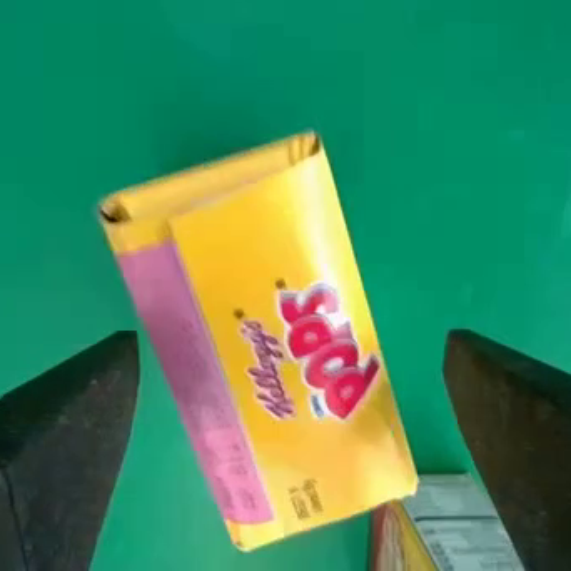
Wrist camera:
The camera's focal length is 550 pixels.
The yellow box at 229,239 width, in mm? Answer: 44 mm
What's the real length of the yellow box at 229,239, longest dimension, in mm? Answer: 79 mm
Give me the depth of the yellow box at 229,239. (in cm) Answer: 10.4 cm
